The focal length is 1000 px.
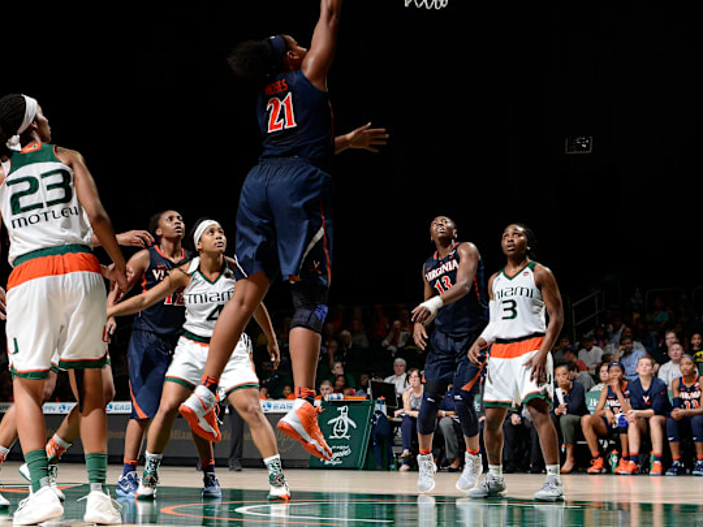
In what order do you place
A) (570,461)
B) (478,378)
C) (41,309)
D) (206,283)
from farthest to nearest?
(570,461), (478,378), (206,283), (41,309)

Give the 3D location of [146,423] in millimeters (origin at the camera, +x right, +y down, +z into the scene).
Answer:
(-1501, 1173, 7287)

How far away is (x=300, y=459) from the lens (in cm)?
1364

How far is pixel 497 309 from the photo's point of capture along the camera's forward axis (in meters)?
7.83

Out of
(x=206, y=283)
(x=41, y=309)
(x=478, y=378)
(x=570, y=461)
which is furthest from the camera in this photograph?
(x=570, y=461)

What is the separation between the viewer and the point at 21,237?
184 inches

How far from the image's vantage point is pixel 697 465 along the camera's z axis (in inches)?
470

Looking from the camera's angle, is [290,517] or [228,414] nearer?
[290,517]

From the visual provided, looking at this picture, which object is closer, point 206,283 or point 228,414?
point 206,283

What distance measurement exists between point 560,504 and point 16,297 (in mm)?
3858

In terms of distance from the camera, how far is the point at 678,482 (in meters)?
9.97

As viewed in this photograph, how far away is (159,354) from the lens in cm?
753

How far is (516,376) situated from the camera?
7.62 metres

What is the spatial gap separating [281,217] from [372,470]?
30.2 ft

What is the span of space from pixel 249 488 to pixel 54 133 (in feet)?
39.1

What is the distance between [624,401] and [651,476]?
1.23 meters

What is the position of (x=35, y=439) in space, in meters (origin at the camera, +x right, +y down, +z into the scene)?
(-1.43, 0.79, 4.49)

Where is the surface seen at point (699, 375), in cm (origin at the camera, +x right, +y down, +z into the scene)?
(457, 147, 1322)

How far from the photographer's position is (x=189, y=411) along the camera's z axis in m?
5.03

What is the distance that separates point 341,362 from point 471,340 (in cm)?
743

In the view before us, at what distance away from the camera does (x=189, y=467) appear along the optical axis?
46.0 feet

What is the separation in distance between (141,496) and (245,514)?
4.98ft

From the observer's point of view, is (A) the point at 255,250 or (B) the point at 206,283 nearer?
(A) the point at 255,250
